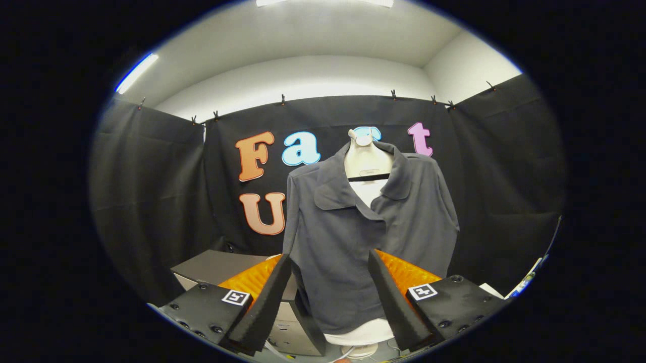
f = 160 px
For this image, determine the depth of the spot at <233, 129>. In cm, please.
I'd say 102.3 cm.
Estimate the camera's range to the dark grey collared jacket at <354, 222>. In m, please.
The depth is 0.366 m.
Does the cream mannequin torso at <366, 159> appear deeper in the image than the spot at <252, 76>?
Nope
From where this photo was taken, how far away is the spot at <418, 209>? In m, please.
I'd estimate 0.366 m.
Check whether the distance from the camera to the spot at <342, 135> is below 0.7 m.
Nope
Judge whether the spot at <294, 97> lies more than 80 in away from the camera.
Nope
